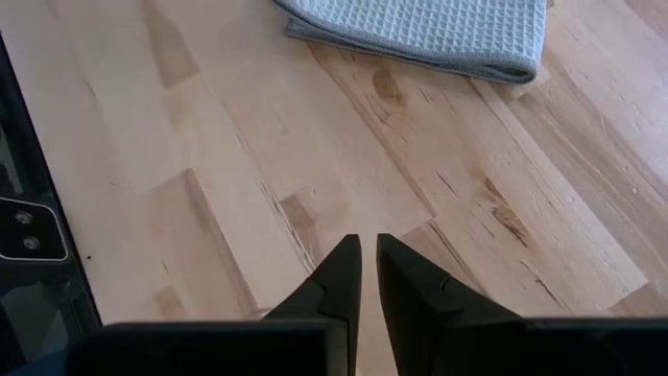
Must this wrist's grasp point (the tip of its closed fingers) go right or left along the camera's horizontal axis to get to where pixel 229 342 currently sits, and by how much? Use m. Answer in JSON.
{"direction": "left", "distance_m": 0.022}

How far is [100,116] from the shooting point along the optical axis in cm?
26.4

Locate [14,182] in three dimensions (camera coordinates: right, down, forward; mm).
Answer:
(-241, -5, 251)

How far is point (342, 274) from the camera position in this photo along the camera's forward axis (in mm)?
76

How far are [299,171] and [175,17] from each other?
0.180m

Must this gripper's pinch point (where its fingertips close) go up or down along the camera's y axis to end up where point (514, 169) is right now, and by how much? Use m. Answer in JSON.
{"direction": "up", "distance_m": 0.032}

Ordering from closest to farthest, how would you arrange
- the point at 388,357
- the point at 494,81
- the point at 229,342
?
the point at 229,342 < the point at 388,357 < the point at 494,81

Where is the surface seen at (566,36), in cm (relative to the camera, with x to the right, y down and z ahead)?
(17.5, -11.7, 25.8)

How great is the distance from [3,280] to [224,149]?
0.150 m

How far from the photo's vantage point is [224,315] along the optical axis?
8.49 inches

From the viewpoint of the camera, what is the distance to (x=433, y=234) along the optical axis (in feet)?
0.727

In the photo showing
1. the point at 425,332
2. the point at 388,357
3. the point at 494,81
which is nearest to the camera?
the point at 425,332

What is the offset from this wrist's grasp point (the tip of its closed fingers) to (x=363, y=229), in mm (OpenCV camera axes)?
(7, 8, 116)

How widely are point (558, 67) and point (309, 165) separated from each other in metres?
0.199

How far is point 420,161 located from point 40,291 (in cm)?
27.0

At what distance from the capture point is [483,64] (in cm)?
24.2

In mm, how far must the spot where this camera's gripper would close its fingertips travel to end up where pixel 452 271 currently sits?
127

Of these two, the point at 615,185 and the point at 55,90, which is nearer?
the point at 615,185

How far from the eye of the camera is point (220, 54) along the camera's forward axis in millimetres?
273

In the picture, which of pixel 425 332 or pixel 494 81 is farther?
pixel 494 81

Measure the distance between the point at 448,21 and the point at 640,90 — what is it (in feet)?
0.476

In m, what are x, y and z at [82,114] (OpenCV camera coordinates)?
(-0.201, -0.059, 0.266)

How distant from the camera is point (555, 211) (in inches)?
8.70

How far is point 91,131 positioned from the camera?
26.1 cm

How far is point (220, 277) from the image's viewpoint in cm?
22.3

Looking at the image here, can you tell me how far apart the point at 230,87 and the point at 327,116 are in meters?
0.081
